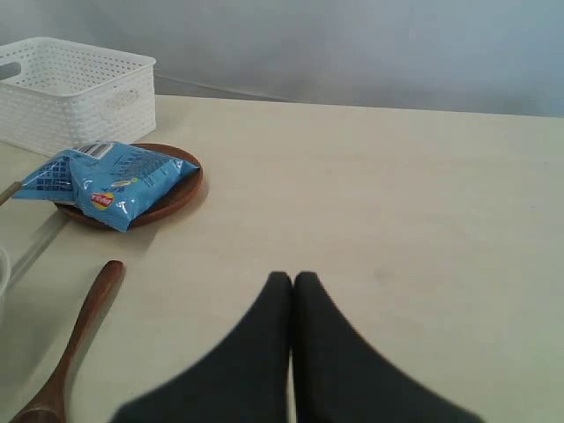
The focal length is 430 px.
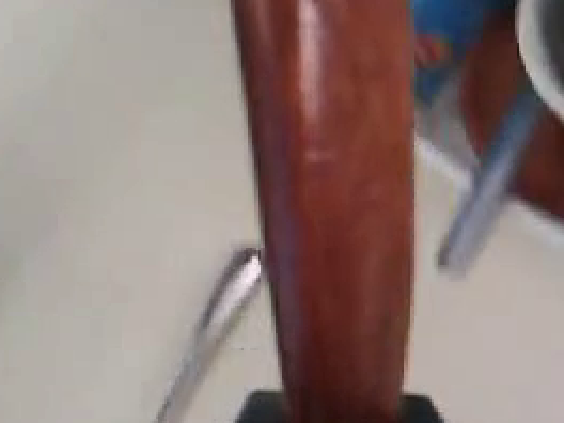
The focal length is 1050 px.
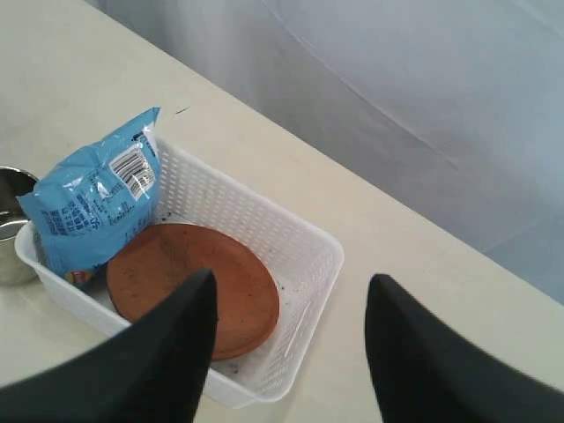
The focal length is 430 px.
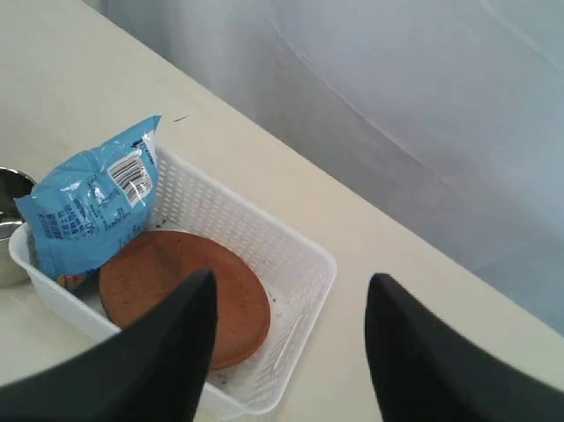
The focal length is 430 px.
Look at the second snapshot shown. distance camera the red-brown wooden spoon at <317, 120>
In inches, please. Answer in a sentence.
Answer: The red-brown wooden spoon at <317, 120> is at a depth of 3.4 inches.
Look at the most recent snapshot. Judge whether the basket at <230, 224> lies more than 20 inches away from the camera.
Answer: No
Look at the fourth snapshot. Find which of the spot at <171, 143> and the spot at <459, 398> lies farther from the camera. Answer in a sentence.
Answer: Of the spot at <171, 143> and the spot at <459, 398>, the one sitting further away is the spot at <171, 143>.
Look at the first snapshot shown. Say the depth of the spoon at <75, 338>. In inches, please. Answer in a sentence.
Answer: The spoon at <75, 338> is at a depth of 12.2 inches.
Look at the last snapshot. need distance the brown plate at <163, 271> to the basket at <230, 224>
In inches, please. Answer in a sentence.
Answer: The estimated distance from the basket at <230, 224> to the brown plate at <163, 271> is 2.9 inches.
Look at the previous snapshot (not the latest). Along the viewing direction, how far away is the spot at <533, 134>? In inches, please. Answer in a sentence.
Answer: In camera coordinates, the spot at <533, 134> has a depth of 28.1 inches.
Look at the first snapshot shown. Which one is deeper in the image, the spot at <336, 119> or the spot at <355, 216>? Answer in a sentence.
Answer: For the spot at <355, 216> versus the spot at <336, 119>, the deeper object is the spot at <336, 119>.
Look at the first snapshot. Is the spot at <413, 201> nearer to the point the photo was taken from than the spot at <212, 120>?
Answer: Yes
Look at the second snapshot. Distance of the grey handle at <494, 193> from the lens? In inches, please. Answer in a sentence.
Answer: The depth at the grey handle at <494, 193> is 11.5 inches.
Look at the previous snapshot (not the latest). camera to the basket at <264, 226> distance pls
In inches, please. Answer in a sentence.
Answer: Measured from the camera, the basket at <264, 226> is 15.8 inches away.
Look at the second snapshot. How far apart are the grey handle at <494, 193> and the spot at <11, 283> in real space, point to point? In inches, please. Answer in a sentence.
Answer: A straight line from the grey handle at <494, 193> to the spot at <11, 283> would be 11.9 inches long.
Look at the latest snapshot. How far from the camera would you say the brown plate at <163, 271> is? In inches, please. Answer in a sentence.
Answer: The image puts the brown plate at <163, 271> at a depth of 15.2 inches.
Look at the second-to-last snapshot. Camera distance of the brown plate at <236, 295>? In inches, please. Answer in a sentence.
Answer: The camera is separated from the brown plate at <236, 295> by 15.3 inches.
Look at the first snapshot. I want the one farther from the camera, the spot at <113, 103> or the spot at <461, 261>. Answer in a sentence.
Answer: Between the spot at <113, 103> and the spot at <461, 261>, the greater distance from the camera belongs to the spot at <113, 103>.
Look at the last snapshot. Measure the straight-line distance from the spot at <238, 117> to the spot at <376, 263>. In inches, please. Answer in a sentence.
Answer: The estimated distance from the spot at <376, 263> to the spot at <238, 117> is 10.2 inches.
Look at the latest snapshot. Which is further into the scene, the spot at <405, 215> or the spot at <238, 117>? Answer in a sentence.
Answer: Comparing the spot at <238, 117> and the spot at <405, 215>, the more distant object is the spot at <405, 215>.
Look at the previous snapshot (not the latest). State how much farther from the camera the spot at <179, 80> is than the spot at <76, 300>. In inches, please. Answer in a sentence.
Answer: Behind the spot at <76, 300>, at a greater camera distance, sits the spot at <179, 80>, by 10.4 inches.
